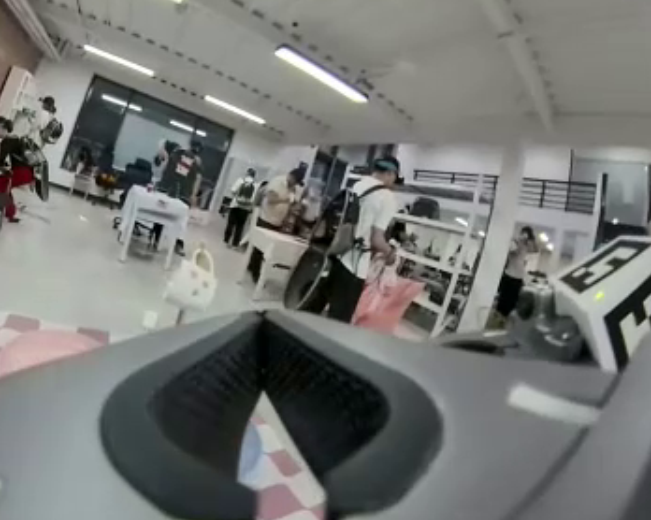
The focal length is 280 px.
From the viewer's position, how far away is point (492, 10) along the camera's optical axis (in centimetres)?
123.4

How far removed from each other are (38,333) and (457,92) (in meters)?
3.68

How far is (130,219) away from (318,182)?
3.44 meters

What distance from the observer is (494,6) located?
1200 mm

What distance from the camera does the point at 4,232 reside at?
1565 millimetres

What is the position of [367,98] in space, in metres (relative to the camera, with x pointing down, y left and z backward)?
(-1.703, -0.530, -2.755)

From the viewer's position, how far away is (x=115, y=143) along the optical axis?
3.54 meters

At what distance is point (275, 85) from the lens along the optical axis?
3.59 metres

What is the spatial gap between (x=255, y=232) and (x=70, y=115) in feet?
12.73

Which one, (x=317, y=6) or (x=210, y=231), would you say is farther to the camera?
(x=210, y=231)

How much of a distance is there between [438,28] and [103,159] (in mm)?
5087

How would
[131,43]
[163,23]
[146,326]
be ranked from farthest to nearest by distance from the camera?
[131,43] > [163,23] > [146,326]

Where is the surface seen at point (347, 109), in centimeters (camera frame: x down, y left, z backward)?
(-225.3, -41.5, -394.0)

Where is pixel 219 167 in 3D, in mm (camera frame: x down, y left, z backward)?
(-1554, 1793, -4403)

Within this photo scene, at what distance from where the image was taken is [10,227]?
170.1cm

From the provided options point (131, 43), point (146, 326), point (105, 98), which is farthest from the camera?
point (105, 98)

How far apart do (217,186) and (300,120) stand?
192.6 centimetres

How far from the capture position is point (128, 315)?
1772mm

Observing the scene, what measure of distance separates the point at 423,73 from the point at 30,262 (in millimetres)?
4094

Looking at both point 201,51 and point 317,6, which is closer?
point 317,6

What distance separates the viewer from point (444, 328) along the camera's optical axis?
11.061 feet

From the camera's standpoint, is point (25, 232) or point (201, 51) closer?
point (25, 232)

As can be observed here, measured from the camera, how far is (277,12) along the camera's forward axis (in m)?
1.89
